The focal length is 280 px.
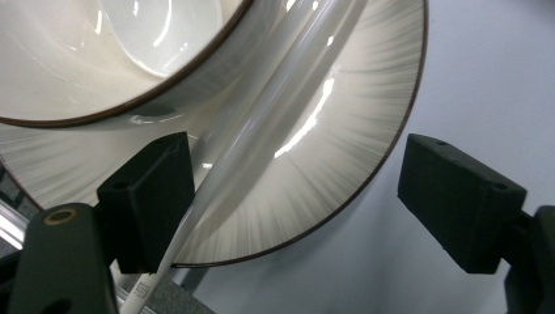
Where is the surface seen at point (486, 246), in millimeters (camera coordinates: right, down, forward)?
(54, 23, 72)

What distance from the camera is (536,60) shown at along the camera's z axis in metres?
0.12

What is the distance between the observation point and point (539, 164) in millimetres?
124

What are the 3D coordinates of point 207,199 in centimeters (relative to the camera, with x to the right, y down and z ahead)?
(-3.0, 1.9, 12.5)

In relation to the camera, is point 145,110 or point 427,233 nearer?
point 145,110

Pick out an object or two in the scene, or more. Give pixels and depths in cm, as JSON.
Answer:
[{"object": "white chopsticks", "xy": [240, 143], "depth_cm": 12.9}, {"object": "plate", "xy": [340, 131], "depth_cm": 12.0}]

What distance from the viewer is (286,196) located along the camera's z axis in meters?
0.12

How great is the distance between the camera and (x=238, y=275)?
13.4cm

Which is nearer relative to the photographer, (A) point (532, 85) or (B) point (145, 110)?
(B) point (145, 110)

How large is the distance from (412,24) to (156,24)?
0.319ft

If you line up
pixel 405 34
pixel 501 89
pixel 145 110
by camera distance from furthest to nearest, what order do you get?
pixel 501 89 > pixel 405 34 > pixel 145 110

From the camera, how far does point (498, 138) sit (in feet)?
0.41

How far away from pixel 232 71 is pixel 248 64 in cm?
4.5

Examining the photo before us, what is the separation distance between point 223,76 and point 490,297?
0.15 metres

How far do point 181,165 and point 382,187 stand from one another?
0.290 ft

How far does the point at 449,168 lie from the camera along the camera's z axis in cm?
8.0

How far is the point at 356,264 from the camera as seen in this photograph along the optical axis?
0.426 feet

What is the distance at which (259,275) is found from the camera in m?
0.13
